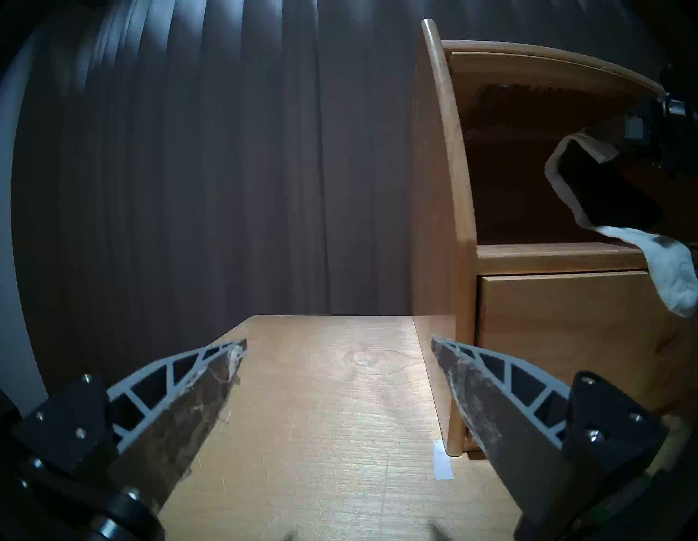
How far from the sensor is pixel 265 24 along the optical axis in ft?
3.20

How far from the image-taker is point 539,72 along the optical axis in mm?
188

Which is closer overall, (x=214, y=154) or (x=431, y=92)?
(x=431, y=92)

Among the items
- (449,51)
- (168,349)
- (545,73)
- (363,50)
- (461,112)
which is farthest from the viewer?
(168,349)

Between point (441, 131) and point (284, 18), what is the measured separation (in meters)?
1.28

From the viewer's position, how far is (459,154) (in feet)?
0.60

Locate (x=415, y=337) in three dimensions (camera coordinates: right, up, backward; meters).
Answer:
(0.118, -0.115, -0.442)

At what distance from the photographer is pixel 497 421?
0.07 metres

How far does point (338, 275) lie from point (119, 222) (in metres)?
1.19

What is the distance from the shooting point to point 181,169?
1.11 meters

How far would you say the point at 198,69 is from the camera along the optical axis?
1.04 meters

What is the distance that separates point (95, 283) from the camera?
1.32 metres

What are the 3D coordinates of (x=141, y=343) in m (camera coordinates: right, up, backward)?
(-1.116, -0.407, -1.309)

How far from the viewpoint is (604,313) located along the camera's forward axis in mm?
159

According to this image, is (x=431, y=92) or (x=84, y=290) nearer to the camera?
(x=431, y=92)

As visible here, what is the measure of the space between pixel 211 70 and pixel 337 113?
0.63m

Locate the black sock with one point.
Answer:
(619, 188)

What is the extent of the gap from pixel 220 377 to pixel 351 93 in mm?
1167
